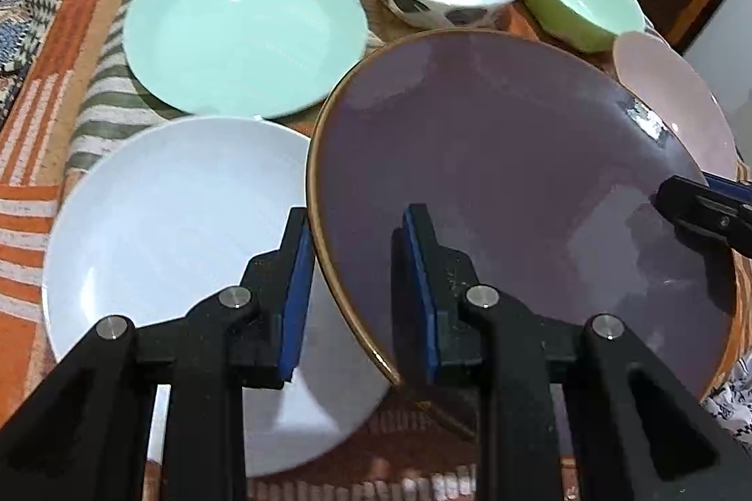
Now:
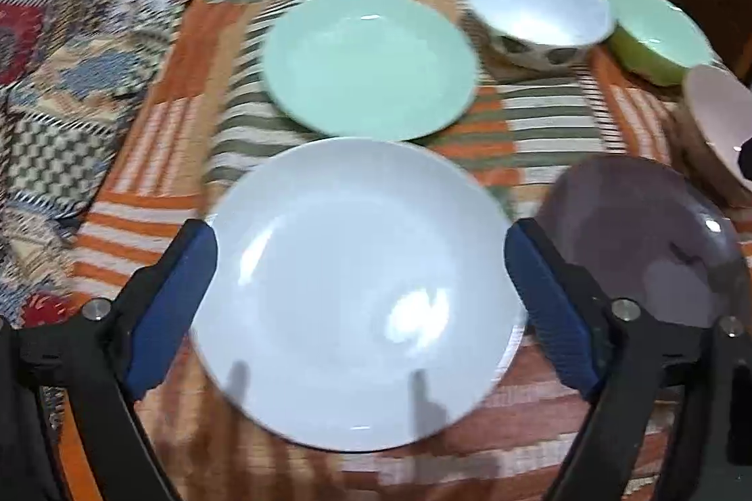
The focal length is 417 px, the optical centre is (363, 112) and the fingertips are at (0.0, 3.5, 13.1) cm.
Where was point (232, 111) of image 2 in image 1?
[95, 88]
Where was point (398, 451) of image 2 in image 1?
[277, 477]
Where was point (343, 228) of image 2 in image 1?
[196, 221]
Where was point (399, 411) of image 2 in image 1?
[269, 430]
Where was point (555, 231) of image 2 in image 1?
[448, 215]
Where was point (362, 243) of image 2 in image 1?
[216, 239]
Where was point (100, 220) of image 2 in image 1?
out of view
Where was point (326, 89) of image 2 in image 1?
[192, 58]
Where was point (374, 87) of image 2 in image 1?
[246, 54]
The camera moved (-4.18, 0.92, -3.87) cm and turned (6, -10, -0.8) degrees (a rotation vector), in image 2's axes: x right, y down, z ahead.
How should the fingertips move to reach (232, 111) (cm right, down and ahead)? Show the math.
Match in image 1: (95, 88)
Lens distortion: too large to triangulate
Depth by eye ≈ 32.9 cm
Right of the camera ≈ -10.7 cm
Down from the camera ≈ -0.1 cm
Offset = (right, down, depth) - fingertips = (-10.7, -0.1, 32.9) - (0.0, 3.5, 13.1) = (-10.7, -3.6, 19.8) cm
Is that point where the fingertips would close? no
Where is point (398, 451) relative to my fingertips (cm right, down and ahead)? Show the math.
Match in image 1: (277, 477)
Lens distortion: too large to triangulate
Depth by eye ≈ 16.3 cm
Right of the camera ≈ 1.8 cm
Down from the camera ≈ 17.7 cm
Offset = (right, down, depth) - fingertips = (1.8, 17.7, 16.3) - (0.0, 3.5, 13.1) = (1.8, 14.2, 3.2) cm
Is that point where the fingertips would close? no
